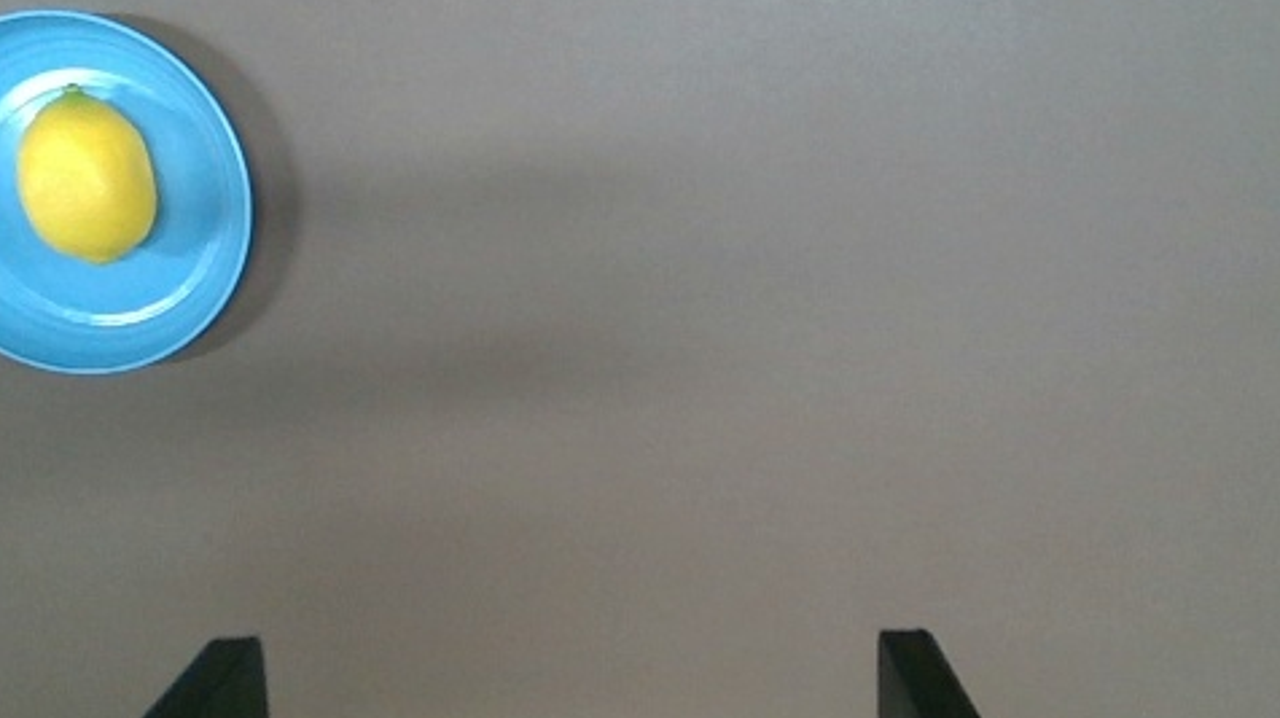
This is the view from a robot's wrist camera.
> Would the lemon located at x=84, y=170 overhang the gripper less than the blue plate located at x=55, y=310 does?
yes
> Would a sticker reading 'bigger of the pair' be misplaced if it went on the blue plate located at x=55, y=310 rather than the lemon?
no
